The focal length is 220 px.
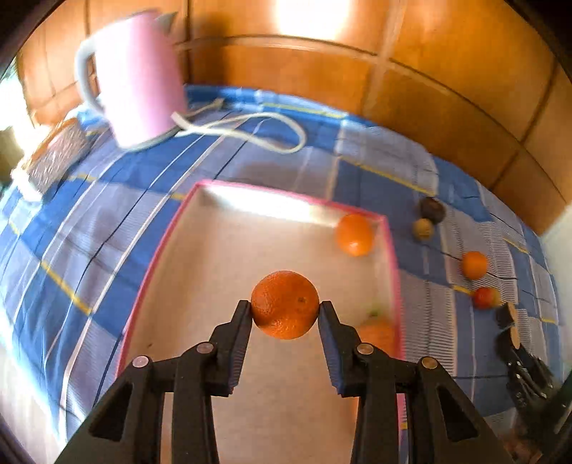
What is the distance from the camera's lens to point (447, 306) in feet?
0.62

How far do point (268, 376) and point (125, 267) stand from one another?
0.16 m

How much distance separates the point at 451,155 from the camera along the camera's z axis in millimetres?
348

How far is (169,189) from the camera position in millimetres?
229

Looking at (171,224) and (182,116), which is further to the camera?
(182,116)

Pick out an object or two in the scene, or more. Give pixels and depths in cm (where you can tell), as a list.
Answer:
- white cord (250,134)
- carrot (378,333): 13.6 cm
- pink kettle (138,78)
- patterned box (57,153)
- pink-rimmed tray (160,252): 15.1 cm

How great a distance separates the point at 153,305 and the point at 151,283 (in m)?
0.02

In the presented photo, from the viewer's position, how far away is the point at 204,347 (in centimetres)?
7.5

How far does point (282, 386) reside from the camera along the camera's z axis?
13.5 centimetres

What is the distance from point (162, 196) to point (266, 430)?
0.823ft

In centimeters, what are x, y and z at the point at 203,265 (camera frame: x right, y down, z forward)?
(-6.9, 1.4, 17.9)

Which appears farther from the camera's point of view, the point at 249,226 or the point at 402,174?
the point at 402,174

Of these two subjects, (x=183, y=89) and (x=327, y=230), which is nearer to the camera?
(x=327, y=230)

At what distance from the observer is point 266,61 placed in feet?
1.00

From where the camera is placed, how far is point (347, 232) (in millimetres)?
191

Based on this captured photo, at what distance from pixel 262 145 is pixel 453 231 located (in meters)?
0.30

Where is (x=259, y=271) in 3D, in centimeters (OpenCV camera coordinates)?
(-2.1, 1.9, 18.4)

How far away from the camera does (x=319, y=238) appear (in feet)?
0.68
